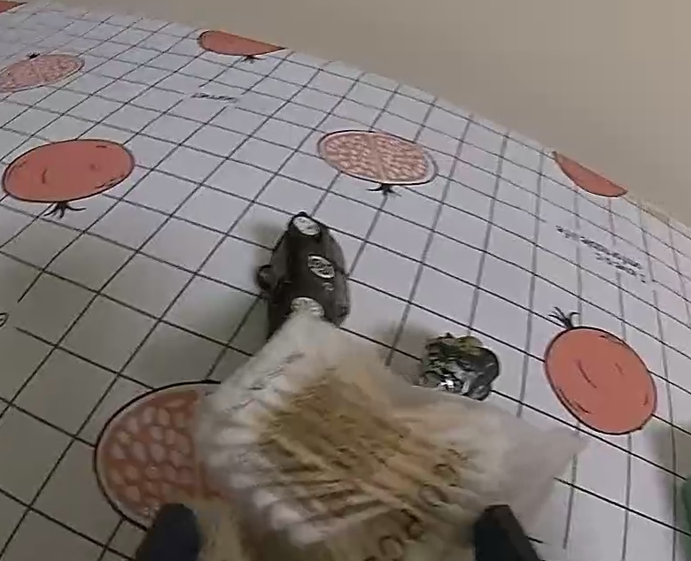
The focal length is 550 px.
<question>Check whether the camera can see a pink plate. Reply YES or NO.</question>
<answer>NO</answer>
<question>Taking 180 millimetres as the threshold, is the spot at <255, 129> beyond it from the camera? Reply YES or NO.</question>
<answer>YES</answer>
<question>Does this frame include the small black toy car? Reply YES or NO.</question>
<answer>YES</answer>
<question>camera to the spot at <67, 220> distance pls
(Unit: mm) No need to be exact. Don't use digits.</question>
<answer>Two hundred thirty millimetres</answer>
